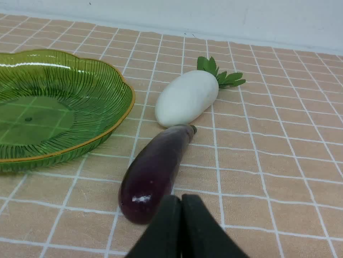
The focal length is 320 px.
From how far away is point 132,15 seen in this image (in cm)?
73.8

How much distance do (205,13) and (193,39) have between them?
6.2 cm

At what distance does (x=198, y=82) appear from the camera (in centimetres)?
43.3

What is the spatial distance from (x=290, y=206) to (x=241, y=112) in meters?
0.185

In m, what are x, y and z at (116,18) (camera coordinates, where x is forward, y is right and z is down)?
(0.745, -0.127, -0.250)

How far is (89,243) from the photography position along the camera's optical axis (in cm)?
26.7

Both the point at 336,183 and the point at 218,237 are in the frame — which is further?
the point at 336,183

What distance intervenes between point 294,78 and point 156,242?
1.916 feet

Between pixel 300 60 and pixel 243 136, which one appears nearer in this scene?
pixel 243 136

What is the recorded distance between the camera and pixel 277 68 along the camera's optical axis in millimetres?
634

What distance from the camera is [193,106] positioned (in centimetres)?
41.0

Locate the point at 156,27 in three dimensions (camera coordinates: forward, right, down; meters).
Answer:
(0.751, -0.033, -0.233)

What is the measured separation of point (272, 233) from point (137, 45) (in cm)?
47.7

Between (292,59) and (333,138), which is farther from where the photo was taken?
(292,59)

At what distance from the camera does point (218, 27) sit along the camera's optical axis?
747mm

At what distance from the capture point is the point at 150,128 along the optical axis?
0.417 metres

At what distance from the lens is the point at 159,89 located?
20.07 inches
